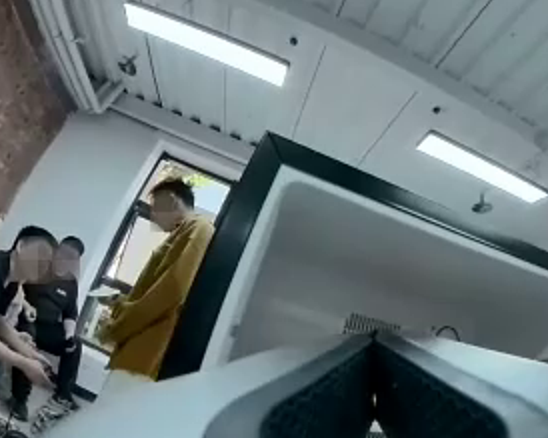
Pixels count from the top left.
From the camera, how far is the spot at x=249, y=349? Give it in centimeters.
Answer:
36.7cm.
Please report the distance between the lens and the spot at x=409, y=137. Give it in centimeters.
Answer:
226.7cm.
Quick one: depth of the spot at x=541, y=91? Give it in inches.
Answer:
52.9in.
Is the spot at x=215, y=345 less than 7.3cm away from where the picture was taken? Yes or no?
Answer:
No.
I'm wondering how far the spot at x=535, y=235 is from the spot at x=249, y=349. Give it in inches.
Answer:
158.8in.
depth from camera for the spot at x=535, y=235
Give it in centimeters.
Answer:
282.3cm.
